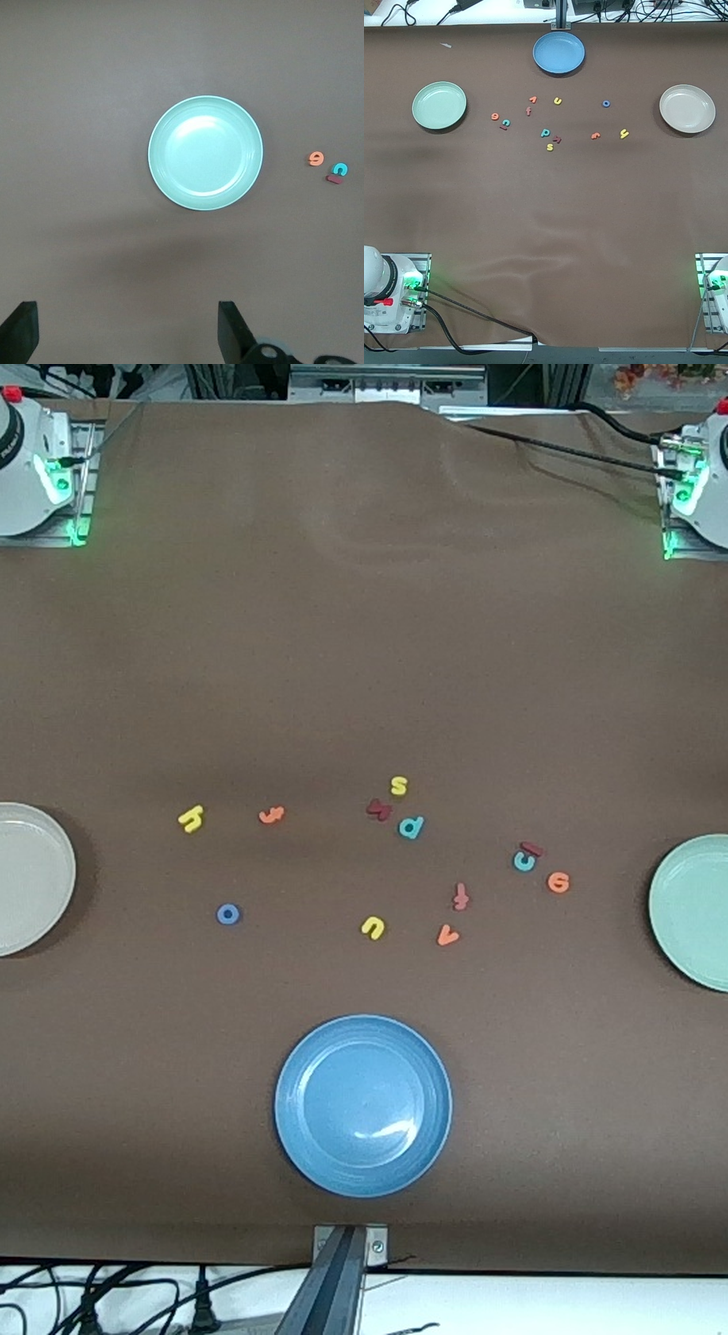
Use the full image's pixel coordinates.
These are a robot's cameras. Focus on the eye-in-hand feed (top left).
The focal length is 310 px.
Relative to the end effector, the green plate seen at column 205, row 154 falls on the right.
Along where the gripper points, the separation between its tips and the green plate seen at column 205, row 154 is 39.2 cm.
